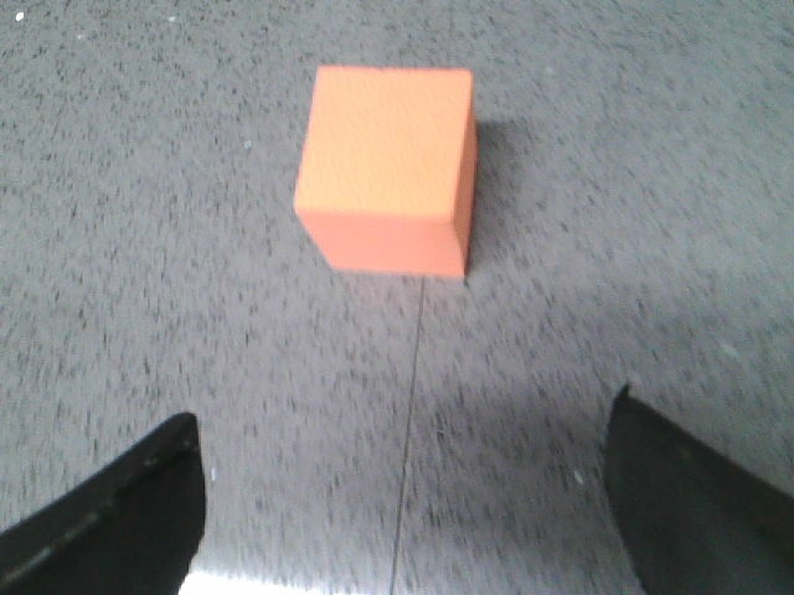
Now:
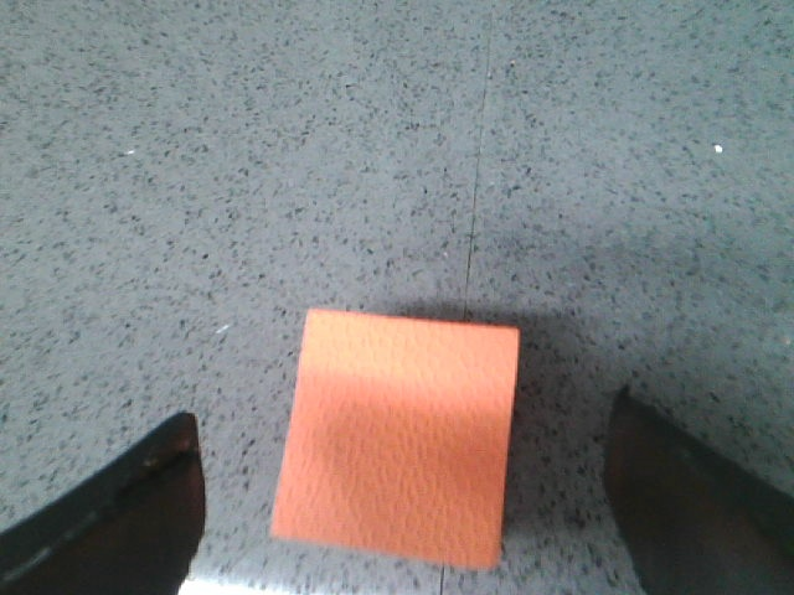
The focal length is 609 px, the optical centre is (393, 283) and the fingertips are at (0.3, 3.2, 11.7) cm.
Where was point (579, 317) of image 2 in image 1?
[530, 123]
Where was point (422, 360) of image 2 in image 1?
[402, 95]
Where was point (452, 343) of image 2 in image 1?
[424, 84]
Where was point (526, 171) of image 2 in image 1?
[489, 20]
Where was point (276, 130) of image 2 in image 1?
out of view
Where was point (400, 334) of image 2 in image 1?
[386, 79]
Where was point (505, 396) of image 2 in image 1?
[461, 114]
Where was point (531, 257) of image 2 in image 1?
[493, 81]
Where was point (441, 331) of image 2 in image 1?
[416, 76]
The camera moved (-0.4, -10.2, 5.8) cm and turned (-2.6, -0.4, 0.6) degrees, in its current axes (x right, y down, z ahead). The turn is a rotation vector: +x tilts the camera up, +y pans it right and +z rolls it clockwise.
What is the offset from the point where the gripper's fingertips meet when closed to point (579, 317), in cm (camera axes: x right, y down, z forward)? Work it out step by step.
In image 1: (530, 123)
Lens distortion: small
Corrected for the turn = (530, 123) rotated by (2.6, 0.4, -0.6) degrees = (534, 91)
Disparity in y = 91 - 317 = -226 px
Pixels from centre = 91 - 283 = -192 px
Depth = (focal length · move down - pixels from centre · move ahead) / disparity = (609 · (-10.2) - (-192) · 5.8) / (-226) = (-6211.8 - (-1113.6)) / (-226) = -5098.2 / (-226) = 22.6 cm
Right of the camera = (x - centre x) · depth / focal length = (579 - 393) · 22.6 / 609 = 6.9 cm
Down from the camera = (y - centre y) · depth / focal length = (317 - 283) · 22.6 / 609 = 1.3 cm
From the fingertips = (right, down, depth) - fingertips = (6.9, 1.3, 22.6) - (0.3, 3.2, 11.7) = (6.6, -1.9, 10.9) cm
Between the fingers? no
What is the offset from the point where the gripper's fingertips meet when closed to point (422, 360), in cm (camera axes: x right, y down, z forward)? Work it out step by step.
In image 1: (402, 95)
Lens distortion: small
Corrected for the turn = (402, 95) rotated by (2.6, 0.4, -0.6) degrees = (404, 64)
Disparity in y = 64 - 360 = -296 px
Pixels from centre = 64 - 283 = -219 px
Depth = (focal length · move down - pixels from centre · move ahead) / disparity = (609 · (-10.2) - (-219) · 5.8) / (-296) = (-6211.8 - (-1270.2)) / (-296) = -4941.6 / (-296) = 16.7 cm
Right of the camera = (x - centre x) · depth / focal length = (422 - 393) · 16.7 / 609 = 0.8 cm
Down from the camera = (y - centre y) · depth / focal length = (360 - 283) · 16.7 / 609 = 2.1 cm
From the fingertips = (right, down, depth) - fingertips = (0.8, 2.1, 16.7) - (0.3, 3.2, 11.7) = (0.5, -1.1, 5.0) cm
Between the fingers? no
